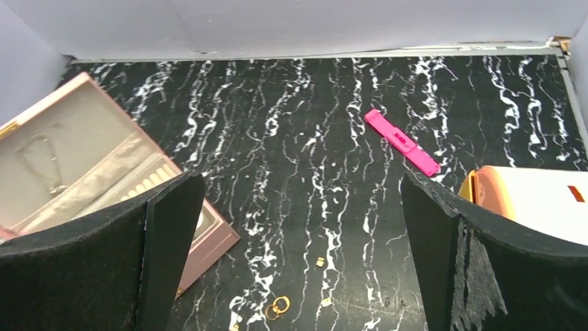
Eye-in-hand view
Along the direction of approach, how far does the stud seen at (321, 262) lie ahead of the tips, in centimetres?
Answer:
11.8
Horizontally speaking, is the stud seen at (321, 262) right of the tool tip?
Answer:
Yes.
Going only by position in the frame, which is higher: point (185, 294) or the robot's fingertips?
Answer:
The robot's fingertips.
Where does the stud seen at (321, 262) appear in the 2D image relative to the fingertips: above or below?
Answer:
Below.
